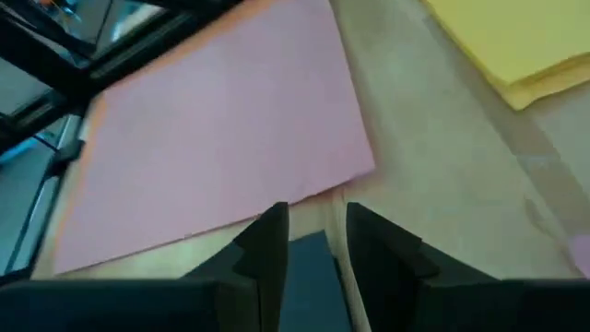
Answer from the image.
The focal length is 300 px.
camera depth of the spot at (104, 88) (inches): 18
the spot at (72, 266)–the spot at (156, 126) distance (inches): 6
proximity winner the spot at (448, 229) vs the spot at (86, 275): spot at (448, 229)
distance from camera to the spot at (505, 163) (inches): 6
